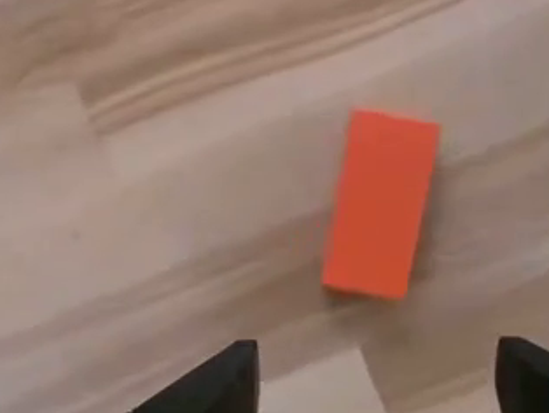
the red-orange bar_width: 3 centimetres
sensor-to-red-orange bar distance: 19 centimetres
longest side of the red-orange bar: 6 centimetres
